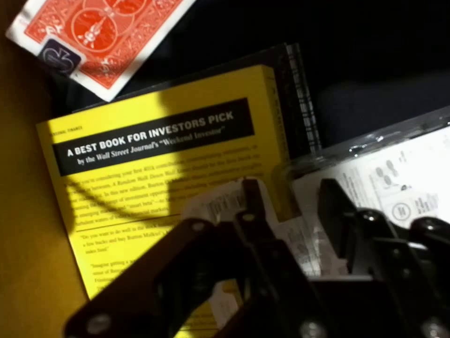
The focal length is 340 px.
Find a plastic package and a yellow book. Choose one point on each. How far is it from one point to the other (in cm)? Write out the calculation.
Plastic package: at (438, 165), depth ~ 18.3 cm
Yellow book: at (140, 151), depth ~ 19.6 cm
Difference across the image ~ 16.2 cm
Depth difference = 19.6 - 18.3 = 1.3 cm
Total distance = sqrt(difference across the image**2 + depth difference**2) = sqrt(16.2**2 + 1.3**2) = 16.3 cm
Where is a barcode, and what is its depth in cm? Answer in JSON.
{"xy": [231, 201], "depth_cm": 18.3}
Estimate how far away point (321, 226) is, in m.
0.184
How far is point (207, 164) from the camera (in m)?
0.189
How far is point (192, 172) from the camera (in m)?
0.192
